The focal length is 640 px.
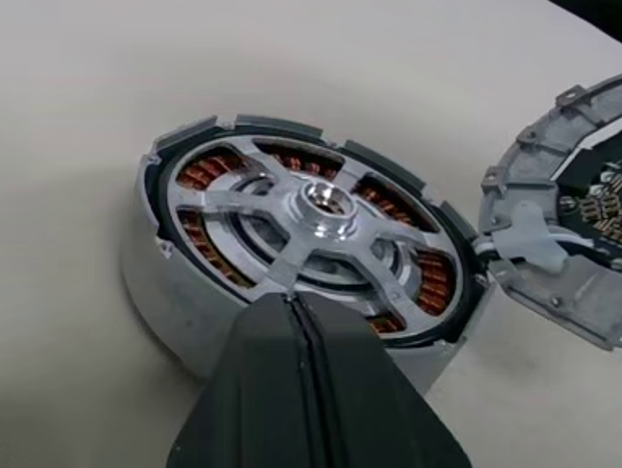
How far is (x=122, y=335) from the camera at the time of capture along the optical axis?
0.142 metres

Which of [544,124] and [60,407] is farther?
[544,124]

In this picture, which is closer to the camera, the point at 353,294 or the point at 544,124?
the point at 353,294

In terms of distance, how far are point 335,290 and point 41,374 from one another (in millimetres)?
66

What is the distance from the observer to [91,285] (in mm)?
149

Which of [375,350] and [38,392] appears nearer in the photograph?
[375,350]

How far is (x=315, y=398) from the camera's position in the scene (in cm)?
6.7

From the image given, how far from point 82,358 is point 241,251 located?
42 mm

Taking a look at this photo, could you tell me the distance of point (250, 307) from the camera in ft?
0.294

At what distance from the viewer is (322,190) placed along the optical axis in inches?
6.31

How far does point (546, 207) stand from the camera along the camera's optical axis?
0.167m

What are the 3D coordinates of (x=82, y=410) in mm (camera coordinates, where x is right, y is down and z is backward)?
(-46, 36, -123)

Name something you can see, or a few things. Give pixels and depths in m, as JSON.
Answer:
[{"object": "motor housing", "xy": [159, 327], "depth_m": 0.140}, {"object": "spoked rotor", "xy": [320, 216], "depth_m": 0.149}]

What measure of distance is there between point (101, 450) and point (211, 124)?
0.093 metres

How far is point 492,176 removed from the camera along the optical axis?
176mm

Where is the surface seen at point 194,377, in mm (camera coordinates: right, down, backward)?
(-27, 33, -143)

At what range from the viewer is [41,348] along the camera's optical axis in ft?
0.423
